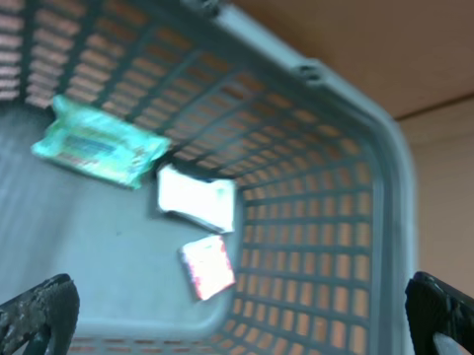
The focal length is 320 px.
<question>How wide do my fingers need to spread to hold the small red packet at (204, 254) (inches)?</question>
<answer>approx. 2.2 inches</answer>
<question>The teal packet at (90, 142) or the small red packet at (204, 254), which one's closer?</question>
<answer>the teal packet</answer>
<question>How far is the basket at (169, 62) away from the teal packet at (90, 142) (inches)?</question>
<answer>approx. 5.7 inches</answer>
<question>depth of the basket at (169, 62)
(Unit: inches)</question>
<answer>approx. 10.3 inches</answer>
